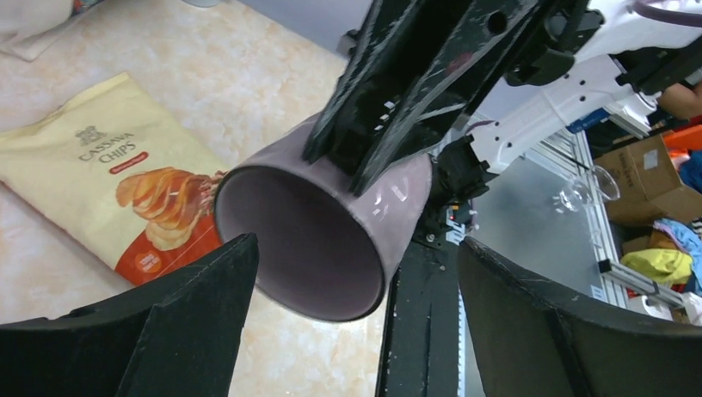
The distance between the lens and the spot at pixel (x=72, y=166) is 403 mm.
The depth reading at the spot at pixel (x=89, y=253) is 397 mm.
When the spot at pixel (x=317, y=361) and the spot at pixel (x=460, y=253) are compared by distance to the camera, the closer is the spot at pixel (x=460, y=253).
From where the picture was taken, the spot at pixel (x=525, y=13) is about 136 mm away.
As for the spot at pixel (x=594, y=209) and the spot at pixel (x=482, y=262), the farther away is the spot at pixel (x=594, y=209).
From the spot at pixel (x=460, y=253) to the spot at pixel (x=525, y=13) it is 93 mm.
